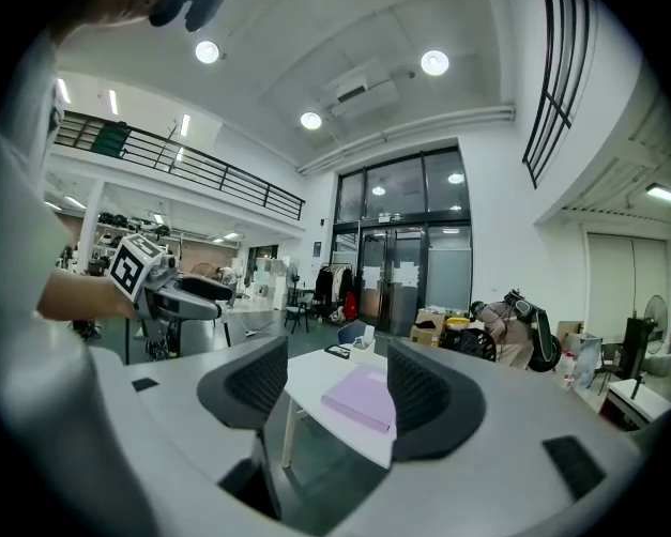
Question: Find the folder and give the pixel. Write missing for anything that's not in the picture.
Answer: x=362, y=398

